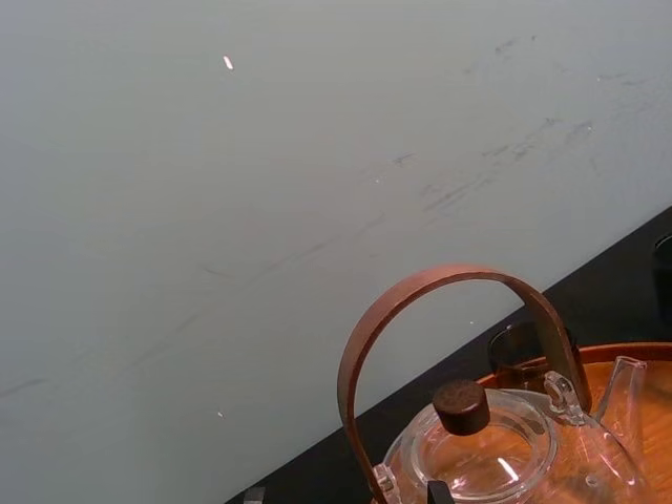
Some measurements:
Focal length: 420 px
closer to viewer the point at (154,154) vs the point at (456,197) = the point at (154,154)
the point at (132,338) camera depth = 392 millimeters
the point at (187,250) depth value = 388 millimeters
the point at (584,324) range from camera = 398 millimeters
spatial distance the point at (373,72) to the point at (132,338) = 341 millimeters
